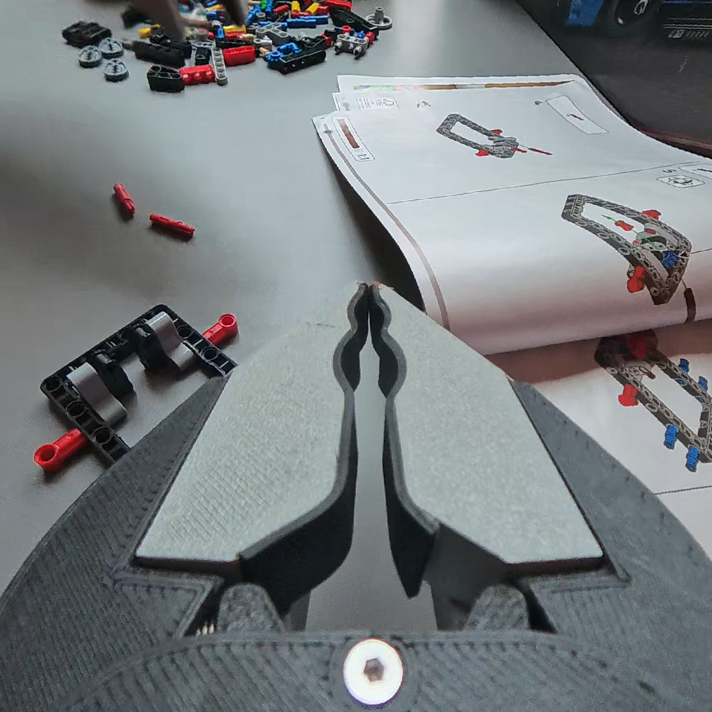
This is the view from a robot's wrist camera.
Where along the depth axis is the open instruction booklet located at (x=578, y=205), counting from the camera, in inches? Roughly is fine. Approximately 8 in.
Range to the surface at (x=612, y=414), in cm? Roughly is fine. Somewhere near 19 cm.
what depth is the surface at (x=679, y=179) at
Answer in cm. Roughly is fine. Roughly 23 cm.
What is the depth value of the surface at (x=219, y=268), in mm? 237 mm.
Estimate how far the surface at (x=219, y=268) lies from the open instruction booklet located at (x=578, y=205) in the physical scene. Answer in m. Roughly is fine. I get 0.17 m.
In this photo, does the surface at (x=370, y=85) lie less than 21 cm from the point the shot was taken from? no
